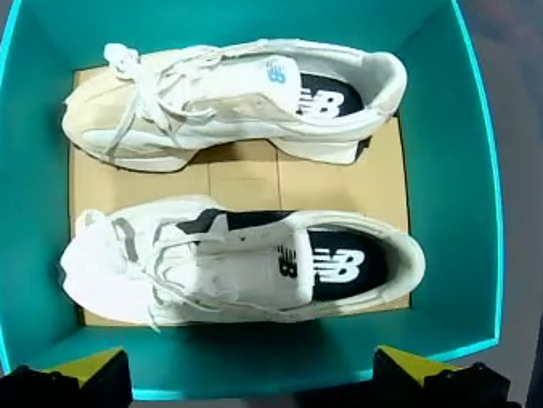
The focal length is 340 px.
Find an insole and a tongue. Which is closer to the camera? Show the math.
Insole: pixel (349, 262), depth ≈ 28.4 cm
Tongue: pixel (270, 275), depth ≈ 22.5 cm
Comparison: 22.5 < 28.4
Closer: tongue
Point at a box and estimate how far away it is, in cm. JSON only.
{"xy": [167, 5], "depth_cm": 23.1}
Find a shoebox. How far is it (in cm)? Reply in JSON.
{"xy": [249, 175], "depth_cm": 32.6}
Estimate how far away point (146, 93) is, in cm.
22.7
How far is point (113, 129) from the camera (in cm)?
24.7
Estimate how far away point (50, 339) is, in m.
0.24
